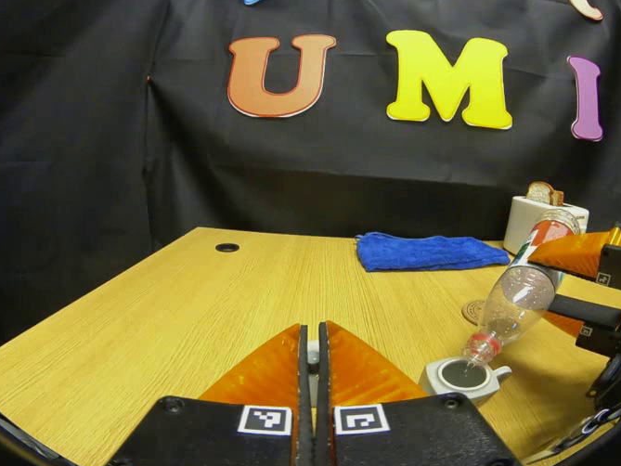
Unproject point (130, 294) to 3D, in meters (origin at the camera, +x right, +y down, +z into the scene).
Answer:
(-0.236, 0.099, 0.329)

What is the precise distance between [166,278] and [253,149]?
40.5cm

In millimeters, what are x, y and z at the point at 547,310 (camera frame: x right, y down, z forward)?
(183, 76, 167)

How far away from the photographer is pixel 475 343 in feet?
0.595

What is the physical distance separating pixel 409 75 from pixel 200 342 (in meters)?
0.714

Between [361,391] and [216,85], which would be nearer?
[361,391]

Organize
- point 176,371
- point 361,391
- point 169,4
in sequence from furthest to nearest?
point 169,4
point 176,371
point 361,391

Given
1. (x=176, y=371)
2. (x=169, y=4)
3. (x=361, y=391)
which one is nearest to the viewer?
(x=361, y=391)

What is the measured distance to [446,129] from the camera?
592 millimetres

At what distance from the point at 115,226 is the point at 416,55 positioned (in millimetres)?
880

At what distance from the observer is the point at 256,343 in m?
0.283

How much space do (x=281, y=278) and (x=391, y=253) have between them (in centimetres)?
21.5

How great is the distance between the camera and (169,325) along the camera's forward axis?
0.286m

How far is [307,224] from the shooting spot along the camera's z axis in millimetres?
698

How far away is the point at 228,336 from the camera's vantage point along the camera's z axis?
288mm

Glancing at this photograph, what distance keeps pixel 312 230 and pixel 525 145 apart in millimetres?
594

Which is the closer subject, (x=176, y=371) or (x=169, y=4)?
(x=176, y=371)

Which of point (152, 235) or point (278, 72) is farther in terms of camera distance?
point (152, 235)

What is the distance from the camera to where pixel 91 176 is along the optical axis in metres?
0.529

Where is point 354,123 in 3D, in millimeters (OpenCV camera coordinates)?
(100, -281, 623)

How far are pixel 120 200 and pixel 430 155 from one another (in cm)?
75.6

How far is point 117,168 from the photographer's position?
0.590m

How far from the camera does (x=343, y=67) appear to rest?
59.9 centimetres
